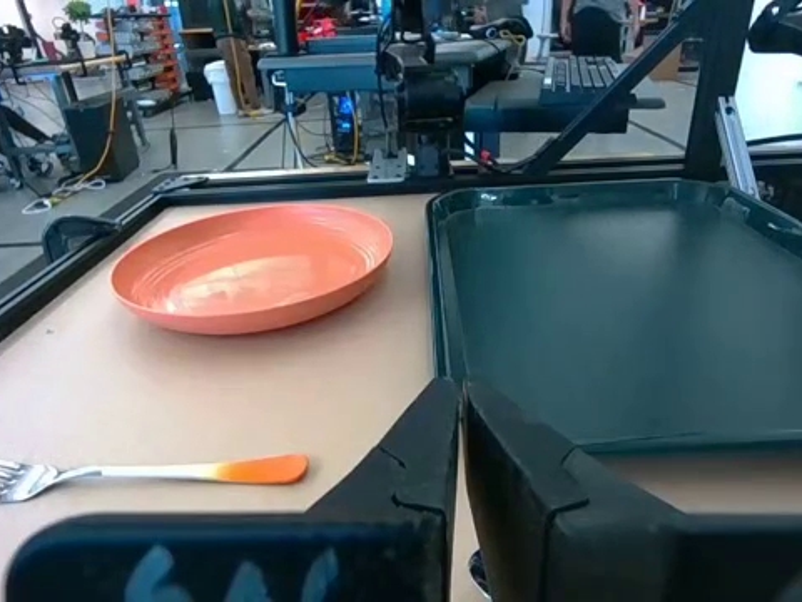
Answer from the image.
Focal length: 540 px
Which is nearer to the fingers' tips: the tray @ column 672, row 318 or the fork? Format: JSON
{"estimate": "fork"}
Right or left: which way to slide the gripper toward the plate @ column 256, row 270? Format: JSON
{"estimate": "left"}
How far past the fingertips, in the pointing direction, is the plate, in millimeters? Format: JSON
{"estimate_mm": 393}
